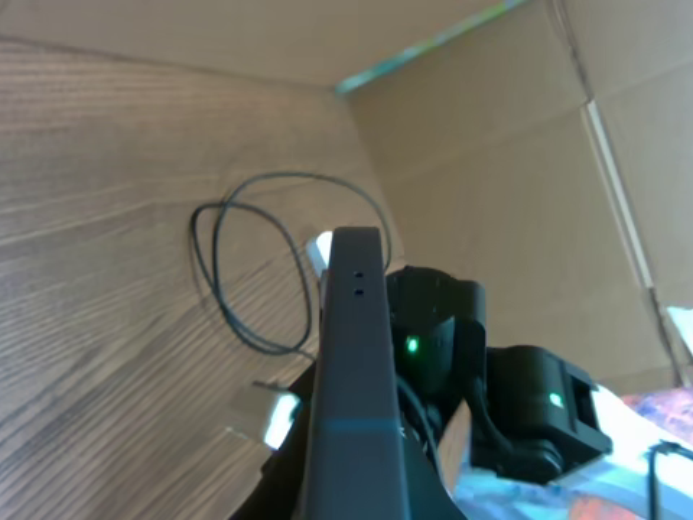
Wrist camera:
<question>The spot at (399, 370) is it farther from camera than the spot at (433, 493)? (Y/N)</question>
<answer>Y</answer>
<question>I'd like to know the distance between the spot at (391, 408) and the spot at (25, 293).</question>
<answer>13.9 in</answer>
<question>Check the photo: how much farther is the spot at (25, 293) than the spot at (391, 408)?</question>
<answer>10.4 in</answer>
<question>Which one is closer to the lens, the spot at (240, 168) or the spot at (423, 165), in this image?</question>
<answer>the spot at (240, 168)</answer>
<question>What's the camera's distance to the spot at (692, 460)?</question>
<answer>12.7 in</answer>
